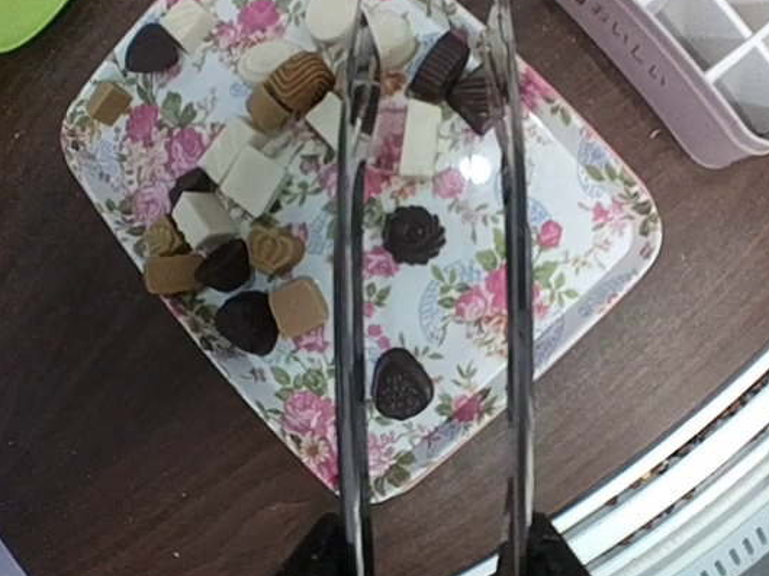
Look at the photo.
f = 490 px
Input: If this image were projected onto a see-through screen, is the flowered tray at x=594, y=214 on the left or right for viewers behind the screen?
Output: Left.
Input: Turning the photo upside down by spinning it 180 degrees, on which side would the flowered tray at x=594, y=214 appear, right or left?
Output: Left.
